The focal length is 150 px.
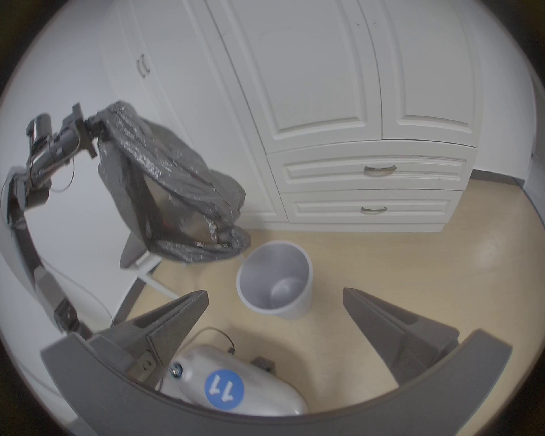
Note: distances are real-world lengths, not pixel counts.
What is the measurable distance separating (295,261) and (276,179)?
0.330 metres

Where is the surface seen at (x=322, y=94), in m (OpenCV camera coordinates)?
(0.142, -0.351, 0.325)

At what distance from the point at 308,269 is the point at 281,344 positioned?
31.8 cm

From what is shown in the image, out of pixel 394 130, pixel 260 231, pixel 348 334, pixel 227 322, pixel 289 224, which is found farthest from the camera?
pixel 260 231

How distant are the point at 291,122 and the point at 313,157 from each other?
140mm

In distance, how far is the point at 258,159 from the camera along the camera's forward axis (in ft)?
1.804

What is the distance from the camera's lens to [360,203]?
1.788 ft

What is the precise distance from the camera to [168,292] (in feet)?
1.591

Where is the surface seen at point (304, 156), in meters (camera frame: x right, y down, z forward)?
(0.114, -0.220, 0.484)

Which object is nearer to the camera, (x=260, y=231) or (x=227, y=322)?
(x=227, y=322)

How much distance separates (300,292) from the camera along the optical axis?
0.547 metres

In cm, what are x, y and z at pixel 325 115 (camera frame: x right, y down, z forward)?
(15.8, -30.7, 36.6)

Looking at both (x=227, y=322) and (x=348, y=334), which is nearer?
(x=348, y=334)

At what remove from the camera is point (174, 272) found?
0.865 metres

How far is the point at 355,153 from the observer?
1.354 ft

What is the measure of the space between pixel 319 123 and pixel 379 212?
16.74 inches

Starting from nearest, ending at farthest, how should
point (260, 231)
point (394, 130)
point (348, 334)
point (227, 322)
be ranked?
point (394, 130)
point (348, 334)
point (227, 322)
point (260, 231)

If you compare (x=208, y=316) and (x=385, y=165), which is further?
(x=208, y=316)

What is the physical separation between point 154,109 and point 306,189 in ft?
2.669

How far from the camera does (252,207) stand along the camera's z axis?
779 mm

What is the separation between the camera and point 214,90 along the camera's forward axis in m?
0.383

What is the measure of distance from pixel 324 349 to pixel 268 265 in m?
0.363

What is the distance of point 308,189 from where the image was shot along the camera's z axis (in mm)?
582
